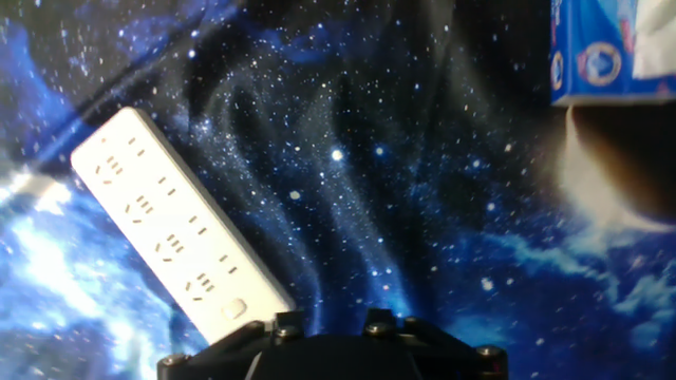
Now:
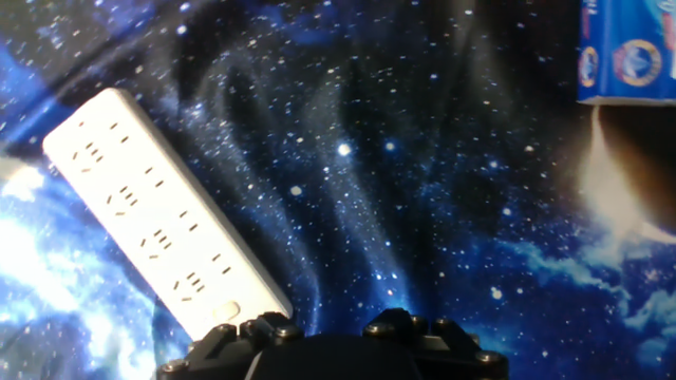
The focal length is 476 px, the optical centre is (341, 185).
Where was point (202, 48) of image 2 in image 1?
[210, 69]
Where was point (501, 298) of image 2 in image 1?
[491, 289]
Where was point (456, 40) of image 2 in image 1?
[436, 53]
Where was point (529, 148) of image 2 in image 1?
[508, 147]
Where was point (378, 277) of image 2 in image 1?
[374, 273]
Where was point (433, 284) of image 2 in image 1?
[426, 278]
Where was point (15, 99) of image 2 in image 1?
[46, 122]
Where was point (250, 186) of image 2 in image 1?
[253, 192]
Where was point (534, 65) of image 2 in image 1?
[508, 73]
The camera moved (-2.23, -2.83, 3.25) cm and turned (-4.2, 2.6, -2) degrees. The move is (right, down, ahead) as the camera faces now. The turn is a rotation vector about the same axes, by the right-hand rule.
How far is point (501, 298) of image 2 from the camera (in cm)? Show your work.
Same point in image 1: (491, 289)
Lens distortion: small
Corrected for the turn = (491, 289) rotated by (4.2, -2.6, 2) degrees = (463, 257)
Shift in y = 257 - 298 = -41 px
Pixels from centre = 257 - 185 = 72 px
Depth = (focal length · move down - pixels from centre · move ahead) / shift = (476 · (-2.83) - 72 · 3.25) / (-41) = (-1347.08 - 234) / (-41) = -1581.08 / (-41) = 38.6 cm
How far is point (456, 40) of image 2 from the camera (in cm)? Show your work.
Same point in image 1: (436, 53)
Lens distortion: small
Corrected for the turn = (436, 53) rotated by (4.2, -2.6, 2) degrees = (421, 19)
Shift in x = 421 - 456 = -35 px
Pixels from centre = 421 - 341 = 80 px
Depth = (focal length · move right - pixels from centre · move ahead) / shift = (476 · (-2.23) - 80 · 3.25) / (-35) = (-1061.48 - 260) / (-35) = -1321.48 / (-35) = 37.8 cm
